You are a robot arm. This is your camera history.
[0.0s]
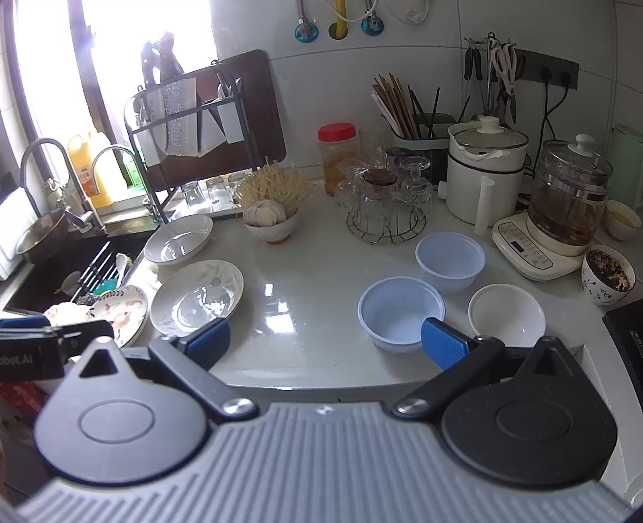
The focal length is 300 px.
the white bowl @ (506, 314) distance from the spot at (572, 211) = 22 centimetres
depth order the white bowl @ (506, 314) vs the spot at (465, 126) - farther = The spot at (465, 126)
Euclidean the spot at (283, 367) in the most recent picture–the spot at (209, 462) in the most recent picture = 38 centimetres
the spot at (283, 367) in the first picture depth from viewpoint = 39 centimetres
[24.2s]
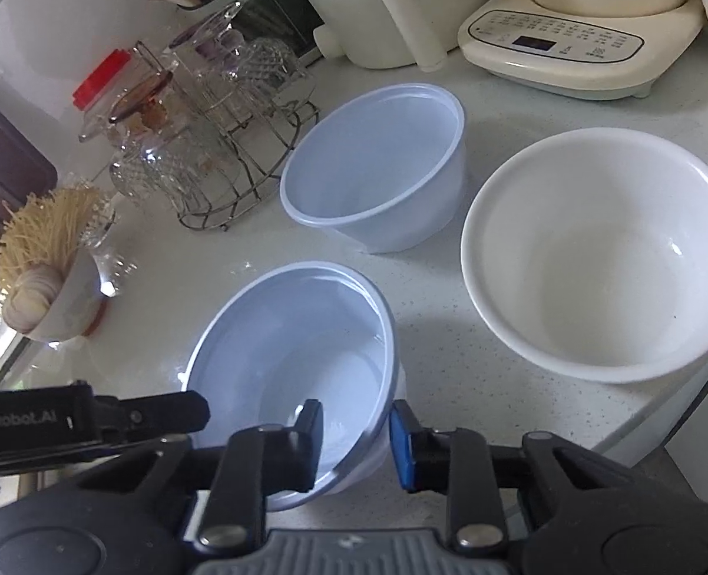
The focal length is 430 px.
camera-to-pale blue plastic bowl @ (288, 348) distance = 21 centimetres
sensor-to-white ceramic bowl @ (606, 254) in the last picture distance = 19 centimetres
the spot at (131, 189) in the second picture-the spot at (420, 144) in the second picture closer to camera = The spot at (420, 144) in the second picture
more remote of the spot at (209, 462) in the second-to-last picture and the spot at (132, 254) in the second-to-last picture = The spot at (132, 254) in the second-to-last picture
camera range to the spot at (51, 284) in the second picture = 33 centimetres
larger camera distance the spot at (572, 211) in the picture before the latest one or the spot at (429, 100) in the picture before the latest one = The spot at (429, 100) in the picture before the latest one
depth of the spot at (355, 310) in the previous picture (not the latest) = 46 centimetres
